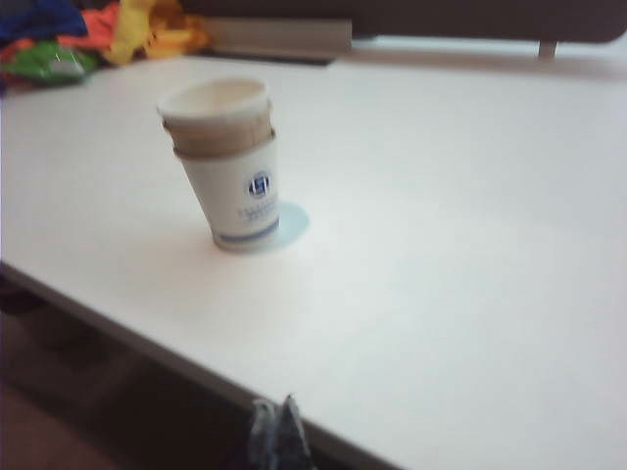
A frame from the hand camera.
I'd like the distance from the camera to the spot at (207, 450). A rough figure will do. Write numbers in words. Thirty-nine inches
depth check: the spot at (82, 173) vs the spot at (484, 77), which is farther The spot at (484, 77)
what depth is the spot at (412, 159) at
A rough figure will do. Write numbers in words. Eighteen inches
